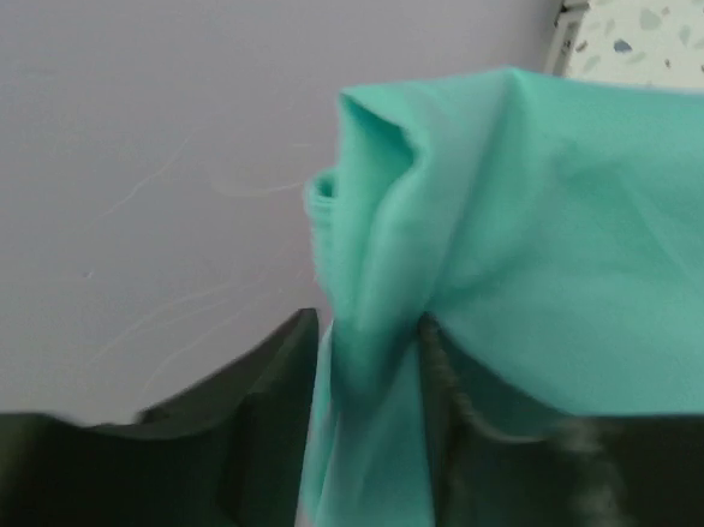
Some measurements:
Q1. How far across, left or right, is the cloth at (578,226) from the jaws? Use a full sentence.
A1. Measured sideways from the fingers, the position of the cloth at (578,226) is 0.083 meters right.

